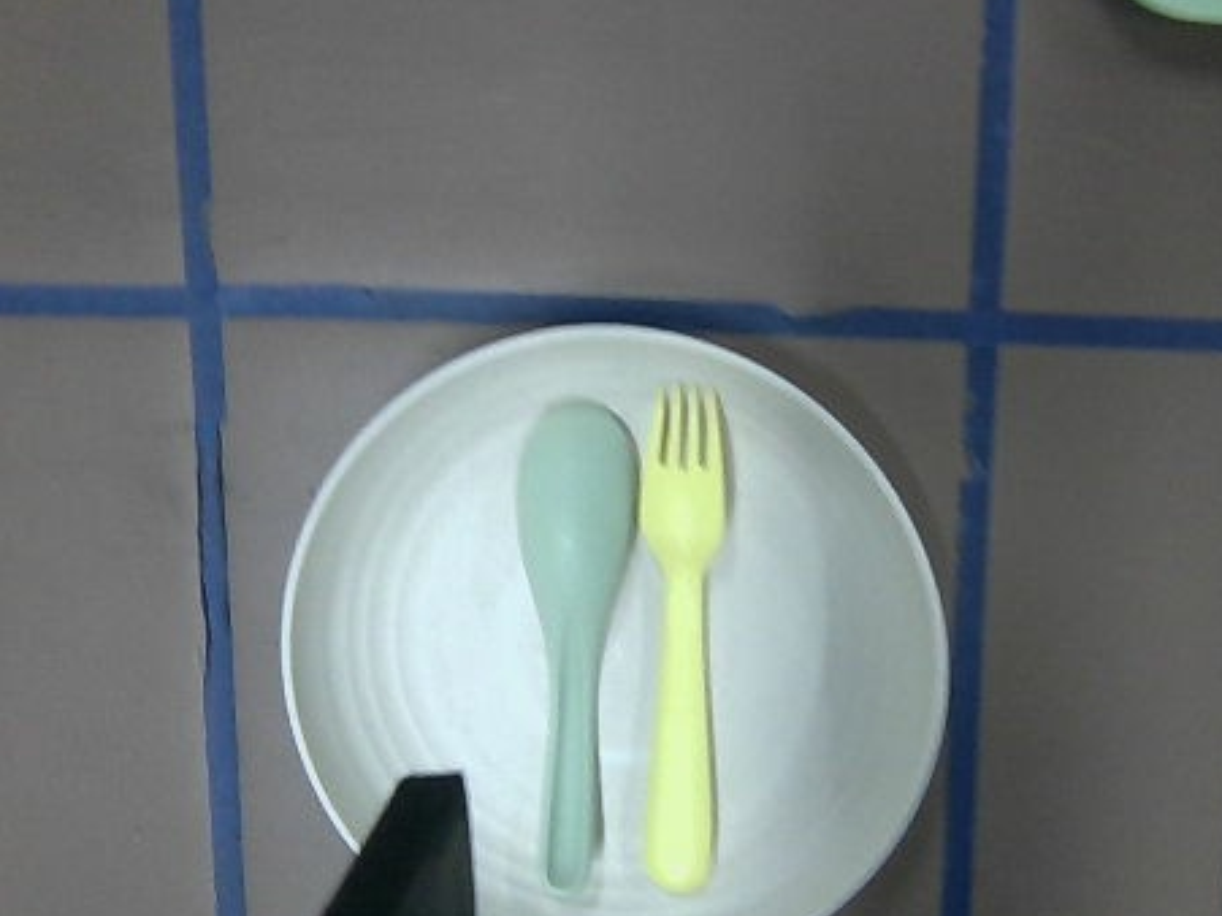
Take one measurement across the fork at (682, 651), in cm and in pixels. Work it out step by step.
True span ≈ 16.0 cm
Edge pixels: (682, 386), (682, 892)
Span in pixels = 892 − 386 = 506 px
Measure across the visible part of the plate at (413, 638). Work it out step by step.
True span ≈ 20.9 cm
Edge pixels: (352, 441), (885, 860)
Span in pixels = √((885 − 352)² + (860 − 441)²) = 678 px
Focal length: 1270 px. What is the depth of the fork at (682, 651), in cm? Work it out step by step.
Depth = focal length × true span / span in pixels = 1270 × 16.0 / 506 = 40.2 cm
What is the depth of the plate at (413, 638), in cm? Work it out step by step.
Depth = focal length × true span / span in pixels = 1270 × 20.9 / 678 = 39.1 cm
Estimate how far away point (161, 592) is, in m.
0.396
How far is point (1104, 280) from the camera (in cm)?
37.9
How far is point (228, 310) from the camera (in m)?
0.380
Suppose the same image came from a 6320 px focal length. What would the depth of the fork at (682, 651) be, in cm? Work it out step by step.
Depth = focal length × true span / span in pixels = 6320 × 16.0 / 506 = 199.8 cm
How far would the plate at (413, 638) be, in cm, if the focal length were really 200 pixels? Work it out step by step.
Depth = focal length × true span / span in pixels = 200 × 20.9 / 678 = 6.2 cm
